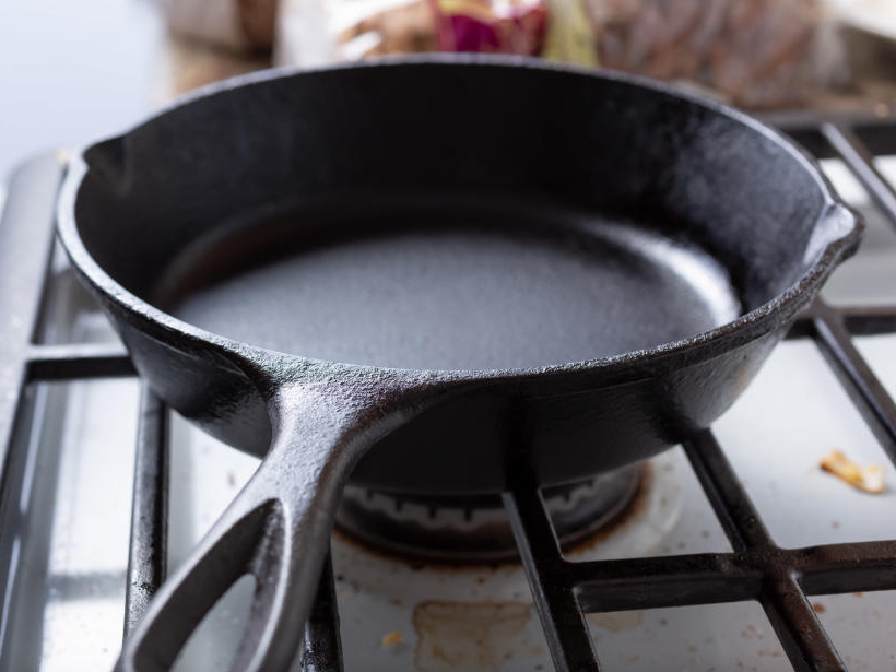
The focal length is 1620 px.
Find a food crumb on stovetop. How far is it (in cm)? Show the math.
Position in the image: (855, 472)
Opposite edges: (821, 459), (884, 485)
Size in pixels = √((884 − 821)² + (485 − 459)²) = 68 px
Actual size ≈ 2.1 cm
Distance = focal length × actual size ÷ size in pixels = 1620 × 2.1 ÷ 68 = 50.0 cm
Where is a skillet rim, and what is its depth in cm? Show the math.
Position in the image: (270, 360)
Opposite edges: (62, 245), (860, 239)
Size in pixels = √((860 − 62)² + (245 − 239)²) = 798 px
Actual size ≈ 20.4 cm
Distance = focal length × actual size ÷ size in pixels = 1620 × 20.4 ÷ 798 = 41.4 cm
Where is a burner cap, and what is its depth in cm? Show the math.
Position in the image: (482, 518)
Opposite edges: (342, 531), (633, 500)
Size in pixels = √((633 − 342)² + (531 − 500)²) = 293 px
Actual size ≈ 8.7 cm
Distance = focal length × actual size ÷ size in pixels = 1620 × 8.7 ÷ 293 = 48.1 cm
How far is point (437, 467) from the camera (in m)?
0.409
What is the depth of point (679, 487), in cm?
50.6
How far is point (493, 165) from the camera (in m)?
0.617
